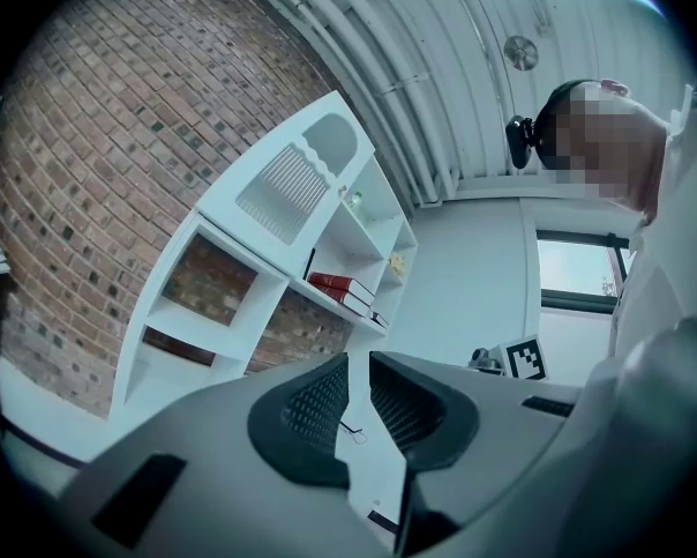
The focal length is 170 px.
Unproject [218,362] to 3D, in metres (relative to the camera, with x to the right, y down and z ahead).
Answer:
(-0.432, 0.282, 0.480)

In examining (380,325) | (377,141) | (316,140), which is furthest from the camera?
(377,141)

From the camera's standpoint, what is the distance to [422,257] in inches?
56.62

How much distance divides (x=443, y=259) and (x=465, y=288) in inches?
12.39

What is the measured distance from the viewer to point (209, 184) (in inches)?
19.61

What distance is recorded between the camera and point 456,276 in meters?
1.182

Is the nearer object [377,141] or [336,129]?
[336,129]

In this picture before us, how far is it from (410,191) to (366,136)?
1188mm

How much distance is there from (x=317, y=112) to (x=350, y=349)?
117.1cm

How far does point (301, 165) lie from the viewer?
0.439m

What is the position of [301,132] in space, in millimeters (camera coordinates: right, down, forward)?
(-142, -431, 409)

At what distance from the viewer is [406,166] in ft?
4.076

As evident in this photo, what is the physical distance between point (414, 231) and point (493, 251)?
2.469 feet

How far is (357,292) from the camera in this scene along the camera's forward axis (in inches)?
26.26

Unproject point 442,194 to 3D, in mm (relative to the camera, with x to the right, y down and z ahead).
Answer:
(864, -770, 1372)

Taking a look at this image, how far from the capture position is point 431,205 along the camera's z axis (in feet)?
4.819

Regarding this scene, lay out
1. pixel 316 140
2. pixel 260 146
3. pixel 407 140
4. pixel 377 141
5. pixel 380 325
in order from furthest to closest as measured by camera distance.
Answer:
pixel 377 141 > pixel 407 140 > pixel 380 325 > pixel 316 140 > pixel 260 146

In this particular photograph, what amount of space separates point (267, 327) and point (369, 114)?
1569 millimetres

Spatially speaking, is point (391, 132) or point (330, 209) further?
point (391, 132)

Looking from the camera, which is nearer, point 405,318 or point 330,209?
point 330,209

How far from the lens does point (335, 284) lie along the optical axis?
677mm

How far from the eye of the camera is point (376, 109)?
903mm

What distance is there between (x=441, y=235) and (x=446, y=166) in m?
0.592
